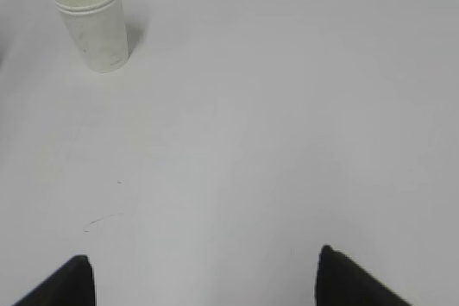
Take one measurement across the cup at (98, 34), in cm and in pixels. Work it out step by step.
True span ≈ 6.0 cm
Edge pixels: (71, 37), (126, 32)
Span in the image = √((126 − 71)² + (37 − 32)²) = 55 px
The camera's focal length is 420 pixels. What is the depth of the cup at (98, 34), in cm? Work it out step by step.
Distance = focal length × true span ÷ span in the image = 420 × 6.0 ÷ 55 = 45.8 cm
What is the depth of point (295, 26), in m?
0.538
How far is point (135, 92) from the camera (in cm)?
48.3
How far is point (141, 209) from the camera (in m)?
0.391
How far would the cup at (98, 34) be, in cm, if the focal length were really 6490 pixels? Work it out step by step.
Distance = focal length × true span ÷ span in the image = 6490 × 6.0 ÷ 55 = 708.0 cm
